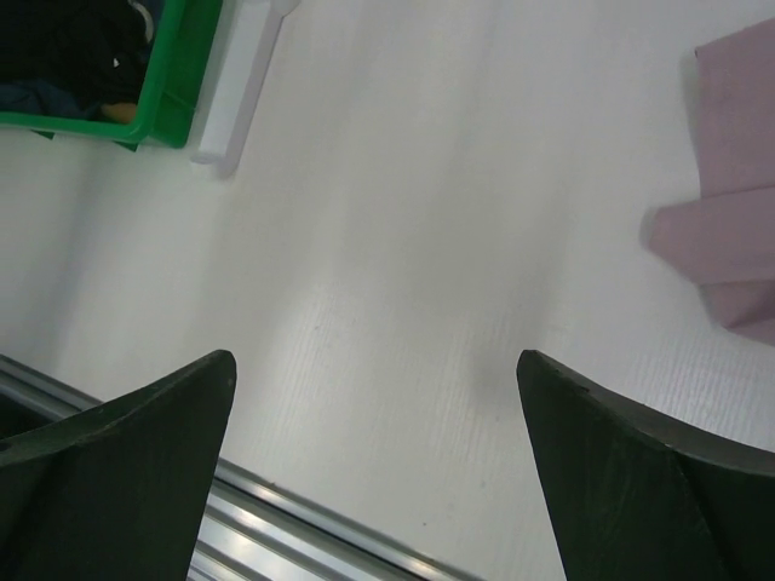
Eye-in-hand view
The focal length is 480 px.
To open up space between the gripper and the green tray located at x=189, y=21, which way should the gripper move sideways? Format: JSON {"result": "right"}
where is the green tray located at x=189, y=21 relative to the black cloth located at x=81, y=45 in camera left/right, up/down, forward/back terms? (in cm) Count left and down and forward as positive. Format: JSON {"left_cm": -9.9, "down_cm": -1.6, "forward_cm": -0.8}
